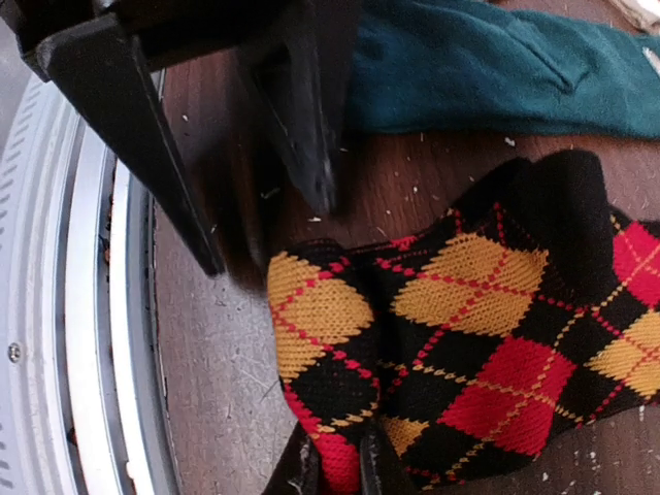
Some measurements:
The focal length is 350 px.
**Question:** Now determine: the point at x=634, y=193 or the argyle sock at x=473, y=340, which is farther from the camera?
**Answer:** point at x=634, y=193

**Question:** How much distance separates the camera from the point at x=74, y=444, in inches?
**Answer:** 4

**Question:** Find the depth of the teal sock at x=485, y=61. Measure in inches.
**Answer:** 5

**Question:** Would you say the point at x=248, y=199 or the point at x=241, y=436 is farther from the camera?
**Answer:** point at x=248, y=199

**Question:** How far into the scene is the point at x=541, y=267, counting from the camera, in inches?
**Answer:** 4

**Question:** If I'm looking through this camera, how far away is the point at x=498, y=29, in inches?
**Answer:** 5

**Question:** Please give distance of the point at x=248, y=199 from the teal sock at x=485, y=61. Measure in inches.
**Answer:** 5

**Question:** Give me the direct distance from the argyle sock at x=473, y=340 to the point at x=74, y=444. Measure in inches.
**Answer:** 7

